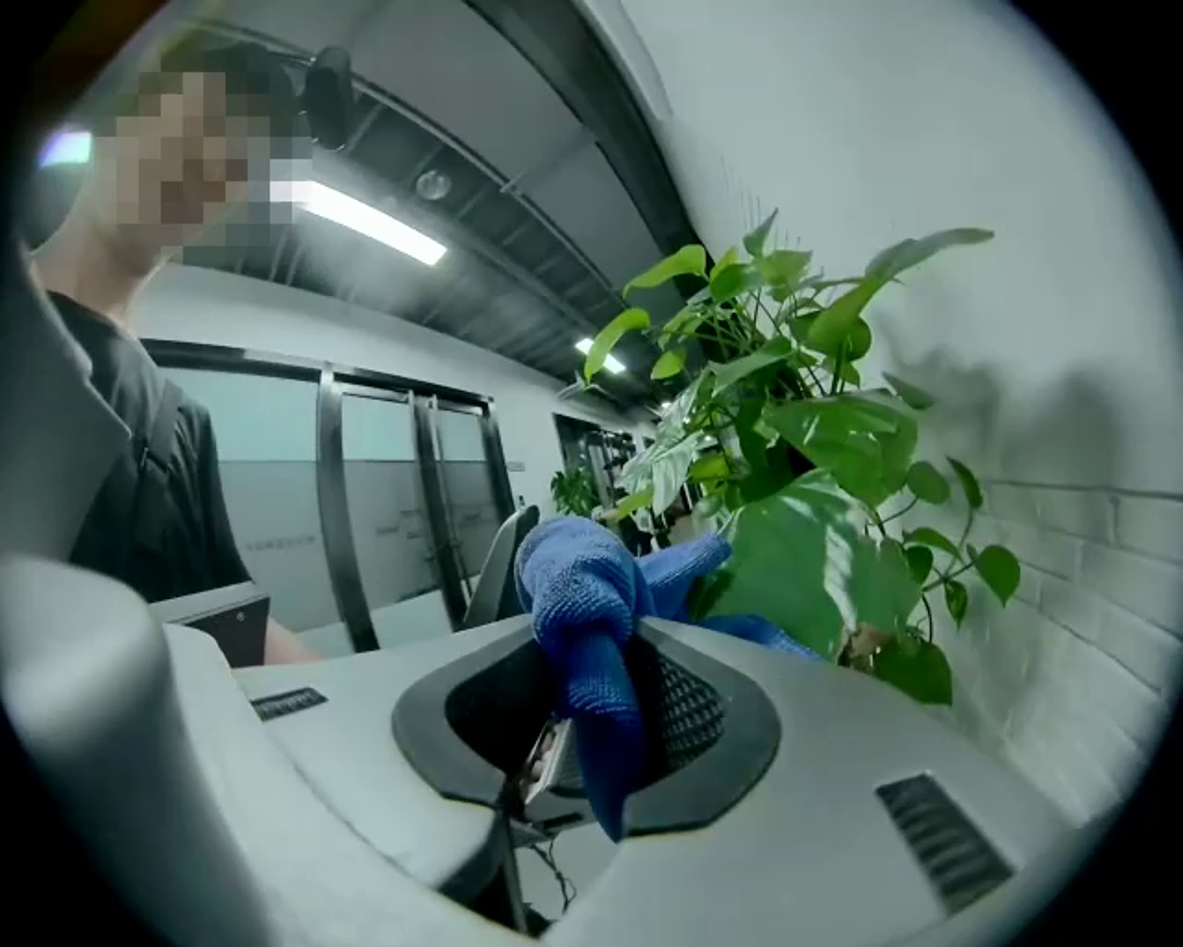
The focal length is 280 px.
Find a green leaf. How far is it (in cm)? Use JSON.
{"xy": [631, 320], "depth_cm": 44.9}
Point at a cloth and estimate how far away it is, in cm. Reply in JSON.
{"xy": [585, 592], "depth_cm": 8.0}
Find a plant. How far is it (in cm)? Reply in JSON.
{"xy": [779, 380], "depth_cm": 40.9}
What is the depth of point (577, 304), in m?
3.053
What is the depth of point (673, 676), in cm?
6.7
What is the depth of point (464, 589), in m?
2.414
